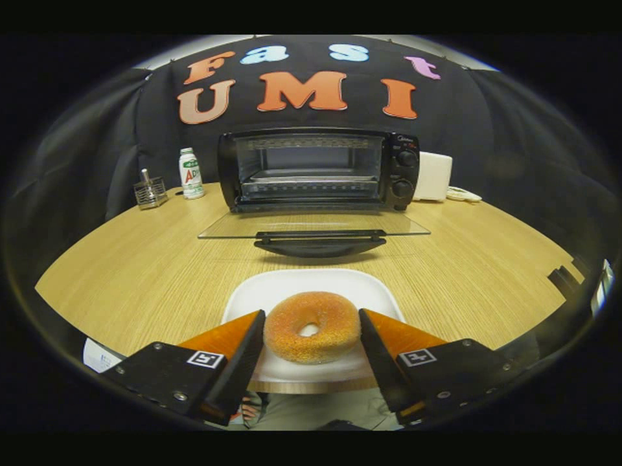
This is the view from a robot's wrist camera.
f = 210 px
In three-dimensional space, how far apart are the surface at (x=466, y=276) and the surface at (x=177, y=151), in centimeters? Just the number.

114.0

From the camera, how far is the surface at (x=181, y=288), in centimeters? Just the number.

18.6

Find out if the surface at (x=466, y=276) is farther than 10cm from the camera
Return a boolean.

true

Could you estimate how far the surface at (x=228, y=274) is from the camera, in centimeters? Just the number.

21.8

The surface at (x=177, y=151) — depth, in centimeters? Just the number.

78.0

